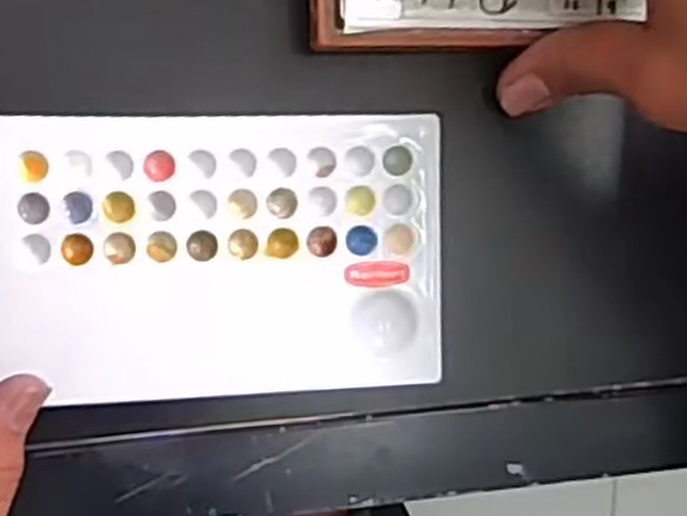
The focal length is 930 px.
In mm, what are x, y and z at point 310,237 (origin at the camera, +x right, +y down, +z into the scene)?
(-12, -7, 319)

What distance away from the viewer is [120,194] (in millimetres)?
298

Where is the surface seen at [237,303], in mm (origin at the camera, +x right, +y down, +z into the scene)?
(-37, 15, 313)

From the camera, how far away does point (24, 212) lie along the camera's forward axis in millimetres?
288

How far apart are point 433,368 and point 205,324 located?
8.1cm

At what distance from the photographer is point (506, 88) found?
33.7cm

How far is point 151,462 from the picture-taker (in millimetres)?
310

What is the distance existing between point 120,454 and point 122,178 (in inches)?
3.67

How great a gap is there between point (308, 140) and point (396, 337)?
0.075 meters

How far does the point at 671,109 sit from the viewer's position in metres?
0.293

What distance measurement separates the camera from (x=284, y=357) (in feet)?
1.044

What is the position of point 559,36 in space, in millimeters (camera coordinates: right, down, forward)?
(72, -76, 329)

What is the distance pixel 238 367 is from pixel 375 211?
0.234 feet

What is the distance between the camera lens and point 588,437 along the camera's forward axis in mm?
424

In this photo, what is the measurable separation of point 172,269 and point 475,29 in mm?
133

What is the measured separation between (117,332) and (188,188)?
0.053 meters

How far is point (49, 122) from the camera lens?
0.953 feet

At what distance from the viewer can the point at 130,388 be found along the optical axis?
303 millimetres
